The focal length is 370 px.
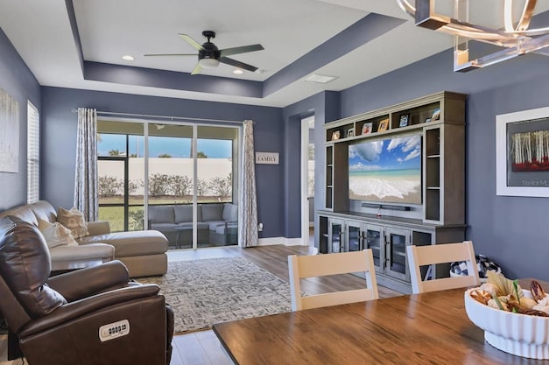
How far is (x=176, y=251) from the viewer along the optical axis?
250 inches

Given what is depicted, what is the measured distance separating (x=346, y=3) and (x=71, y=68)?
3616 mm

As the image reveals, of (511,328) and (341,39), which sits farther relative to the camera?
(341,39)

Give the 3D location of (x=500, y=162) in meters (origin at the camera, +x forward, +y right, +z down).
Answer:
(3.42, 2.09, -0.19)

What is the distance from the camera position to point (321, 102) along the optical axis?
589 centimetres

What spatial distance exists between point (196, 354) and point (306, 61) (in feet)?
12.5

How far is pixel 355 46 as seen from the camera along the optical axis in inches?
155

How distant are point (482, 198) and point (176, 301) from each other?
3.19m

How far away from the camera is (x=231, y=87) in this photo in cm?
617

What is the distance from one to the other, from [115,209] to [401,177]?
452cm

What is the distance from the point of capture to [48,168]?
18.4ft

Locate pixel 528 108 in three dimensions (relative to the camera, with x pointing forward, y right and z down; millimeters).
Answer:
(3208, 2204, -646)

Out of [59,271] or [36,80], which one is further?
[36,80]

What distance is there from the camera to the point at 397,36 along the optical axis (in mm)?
3551

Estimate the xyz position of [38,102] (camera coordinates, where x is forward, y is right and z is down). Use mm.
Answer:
(5379, -3445, -1165)

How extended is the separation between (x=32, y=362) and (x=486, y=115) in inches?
157

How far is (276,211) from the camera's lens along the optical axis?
716cm

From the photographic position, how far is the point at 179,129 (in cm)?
649

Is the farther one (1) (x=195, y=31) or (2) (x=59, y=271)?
(1) (x=195, y=31)

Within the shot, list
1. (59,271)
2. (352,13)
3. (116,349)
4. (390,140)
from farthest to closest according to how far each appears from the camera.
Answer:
1. (390,140)
2. (352,13)
3. (59,271)
4. (116,349)

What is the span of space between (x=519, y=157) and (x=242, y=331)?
3123mm

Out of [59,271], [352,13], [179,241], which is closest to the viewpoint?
[59,271]

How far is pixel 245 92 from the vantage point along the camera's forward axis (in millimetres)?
6270
